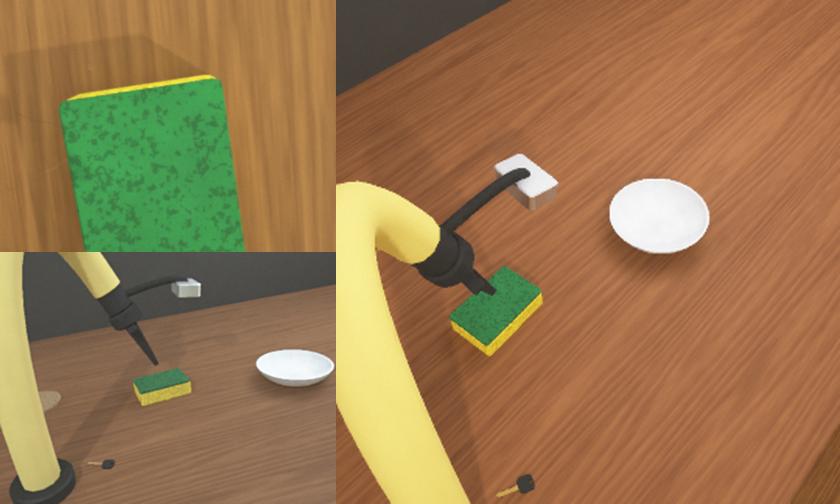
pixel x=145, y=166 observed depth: 0.172 m
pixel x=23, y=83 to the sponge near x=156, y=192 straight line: 0.087 m
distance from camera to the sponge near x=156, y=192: 0.174 m
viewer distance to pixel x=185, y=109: 0.167 m
